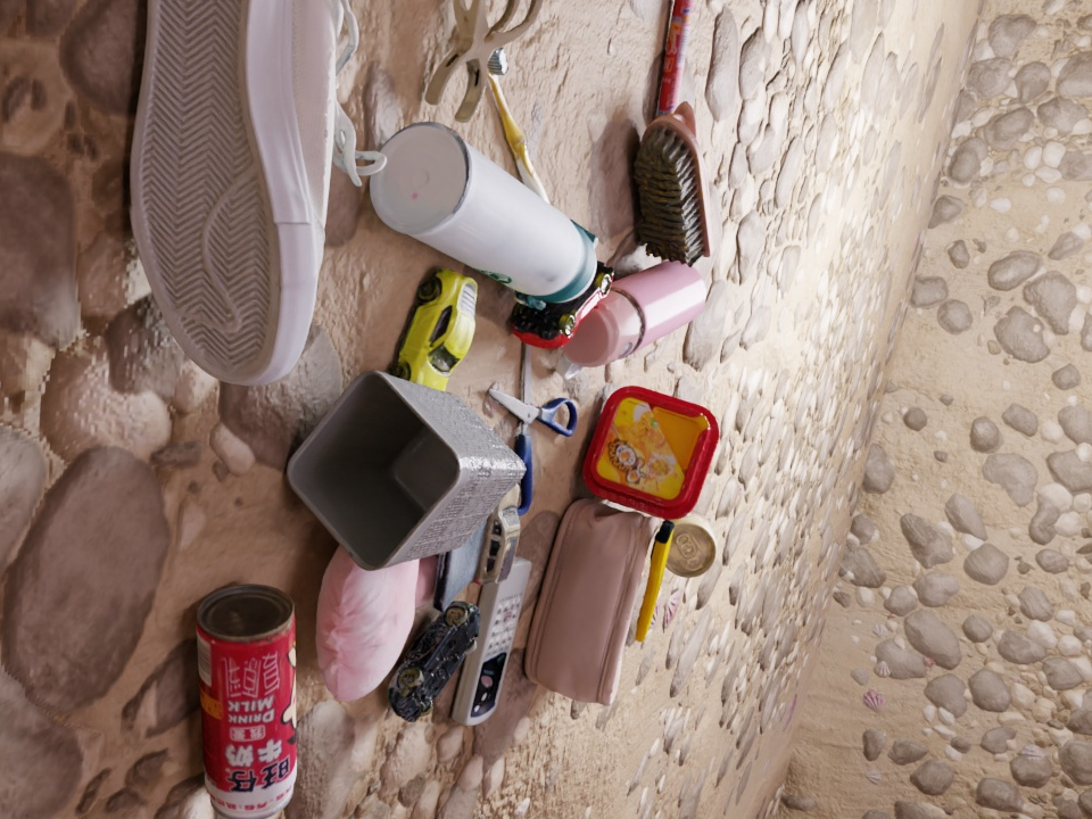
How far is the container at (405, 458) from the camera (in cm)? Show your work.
Edges: (339, 398), (473, 532)
Physical size across the line of sight ≈ 11.8 cm
Size in the image = √((473 − 339)² + (532 − 398)²) = 190 px
Focal length ≈ 1040 px
Distance = focal length × physical size ÷ size in the image = 1040 × 11.8 ÷ 190 = 64.6 cm
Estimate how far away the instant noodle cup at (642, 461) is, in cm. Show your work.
Edges: (593, 431), (710, 470)
Physical size across the line of sight ≈ 12.3 cm
Size in the image = √((710 − 593)² + (470 − 431)²) = 123 px
Distance = focal length × physical size ÷ size in the image = 1040 × 12.3 ÷ 123 = 104.0 cm
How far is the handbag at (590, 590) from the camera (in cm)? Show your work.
Edges: (615, 507), (564, 697)
Physical size across the line of sight ≈ 20.6 cm
Size in the image = √((615 − 564)² + (697 − 507)²) = 197 px
Distance = focal length × physical size ÷ size in the image = 1040 × 20.6 ÷ 197 = 108.8 cm
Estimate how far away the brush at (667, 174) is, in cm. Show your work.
Edges: (677, 106), (692, 266)
Physical size across the line of sight ≈ 14.7 cm
Size in the image = √((692 − 677)² + (266 − 106)²) = 161 px
Distance = focal length × physical size ÷ size in the image = 1040 × 14.7 ÷ 161 = 95.0 cm
